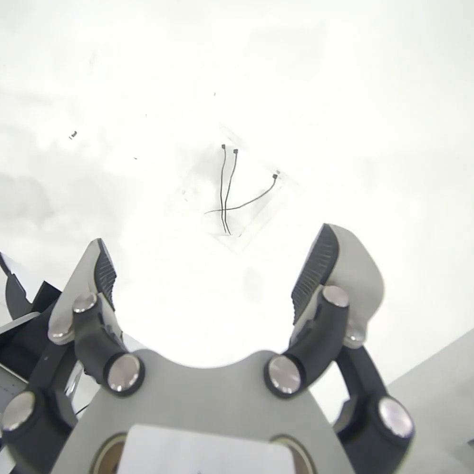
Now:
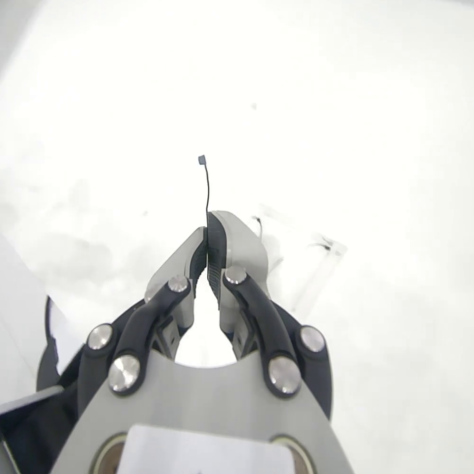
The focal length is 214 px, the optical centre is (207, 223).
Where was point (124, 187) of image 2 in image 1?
[35, 99]
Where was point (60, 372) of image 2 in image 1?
[30, 301]
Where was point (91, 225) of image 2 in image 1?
[5, 154]
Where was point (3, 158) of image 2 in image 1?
out of view
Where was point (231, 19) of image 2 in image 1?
out of view
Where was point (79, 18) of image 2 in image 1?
out of view
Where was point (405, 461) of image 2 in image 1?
hidden
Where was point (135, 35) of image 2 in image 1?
out of view
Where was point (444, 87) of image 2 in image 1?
out of view
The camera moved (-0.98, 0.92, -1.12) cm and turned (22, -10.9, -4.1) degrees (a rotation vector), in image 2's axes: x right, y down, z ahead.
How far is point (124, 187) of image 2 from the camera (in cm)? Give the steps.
Same point in image 1: (35, 99)
Lens distortion: small
With the camera's turn undone = (35, 99) rotated by (-22, 10.9, 4.1) degrees = (114, 192)
Parallax in x = 114 − 124 = -10 px
Pixels from centre = 114 − 207 = -93 px
Depth = (focal length × move right − pixels from centre × move ahead) / parallax = (214 × (-0.98) − (-93) × (-1.12)) / (-10) = (-209.72 − 104.16) / (-10) = -313.88 / (-10) = 31.4 cm
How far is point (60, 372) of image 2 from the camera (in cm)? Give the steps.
Same point in image 1: (30, 301)
Lens distortion: small
With the camera's turn undone = (30, 301) rotated by (-22, 10.9, 4.1) degrees = (53, 380)
Parallax in y = 380 − 372 = 8 px, too small to triangulate
Estimated depth ≈ 68.3 cm
